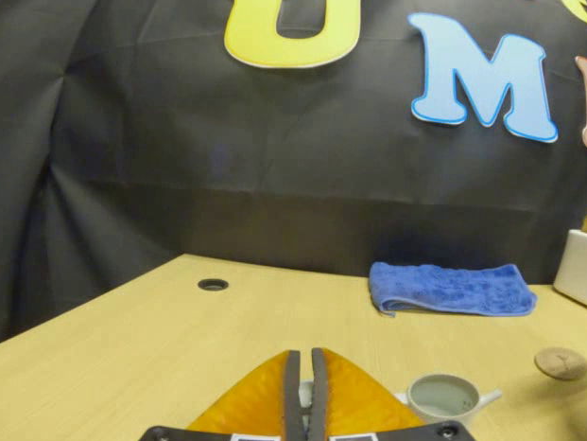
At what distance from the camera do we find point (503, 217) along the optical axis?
554mm

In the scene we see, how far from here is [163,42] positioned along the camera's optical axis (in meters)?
0.566

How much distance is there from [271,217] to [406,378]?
458mm

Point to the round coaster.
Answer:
(561, 362)

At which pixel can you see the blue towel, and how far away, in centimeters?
(451, 290), 49.2 centimeters

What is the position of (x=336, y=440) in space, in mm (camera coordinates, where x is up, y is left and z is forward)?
(-73, -12, 64)

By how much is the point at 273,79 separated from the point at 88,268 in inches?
29.07

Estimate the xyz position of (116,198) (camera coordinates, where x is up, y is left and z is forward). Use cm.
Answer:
(6.2, 45.0, 66.8)

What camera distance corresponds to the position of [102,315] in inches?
13.68

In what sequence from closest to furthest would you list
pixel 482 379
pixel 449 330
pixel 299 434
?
pixel 299 434 → pixel 482 379 → pixel 449 330

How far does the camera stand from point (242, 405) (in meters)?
0.088

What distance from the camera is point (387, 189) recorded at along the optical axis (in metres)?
0.593

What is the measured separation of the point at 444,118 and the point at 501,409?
0.593 meters

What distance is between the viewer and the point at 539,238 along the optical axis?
21.35 inches

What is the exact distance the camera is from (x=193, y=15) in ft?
1.831

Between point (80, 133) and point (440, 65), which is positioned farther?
point (80, 133)

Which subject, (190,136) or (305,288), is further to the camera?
(190,136)

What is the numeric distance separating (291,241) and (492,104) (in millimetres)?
579

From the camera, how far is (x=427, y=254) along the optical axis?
60.7cm
